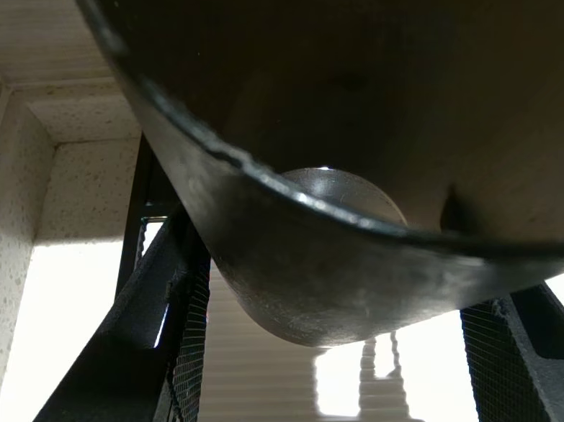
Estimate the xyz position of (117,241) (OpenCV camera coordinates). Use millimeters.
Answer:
(-105, 20, 299)

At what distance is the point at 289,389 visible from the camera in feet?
0.748

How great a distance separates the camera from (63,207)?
0.316m

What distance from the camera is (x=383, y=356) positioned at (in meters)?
0.228

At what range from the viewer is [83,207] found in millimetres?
315

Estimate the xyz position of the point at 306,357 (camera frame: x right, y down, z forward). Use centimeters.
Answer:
(1.2, 7.5, 23.4)

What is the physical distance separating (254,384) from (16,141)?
21.0cm

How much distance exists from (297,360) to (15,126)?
228 millimetres

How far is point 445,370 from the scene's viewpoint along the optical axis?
0.721 ft

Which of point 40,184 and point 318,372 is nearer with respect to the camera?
point 318,372

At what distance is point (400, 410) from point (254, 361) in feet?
0.248

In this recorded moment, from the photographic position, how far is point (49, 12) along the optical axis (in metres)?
0.271

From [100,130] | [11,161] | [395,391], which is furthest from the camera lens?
[100,130]

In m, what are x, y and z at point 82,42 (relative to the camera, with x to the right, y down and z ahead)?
(-0.120, -0.101, 0.287)

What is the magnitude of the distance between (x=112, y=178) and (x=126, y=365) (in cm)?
26.3

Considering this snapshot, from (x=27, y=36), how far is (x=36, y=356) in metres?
0.188

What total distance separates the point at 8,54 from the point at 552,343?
0.324 m

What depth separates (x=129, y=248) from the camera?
0.733 feet

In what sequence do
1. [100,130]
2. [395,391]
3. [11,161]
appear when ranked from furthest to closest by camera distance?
[100,130]
[11,161]
[395,391]

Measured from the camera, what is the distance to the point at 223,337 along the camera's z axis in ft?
0.803

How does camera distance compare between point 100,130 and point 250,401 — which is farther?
point 100,130

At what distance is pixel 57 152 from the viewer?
34.0 cm

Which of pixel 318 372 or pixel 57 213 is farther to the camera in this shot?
pixel 57 213
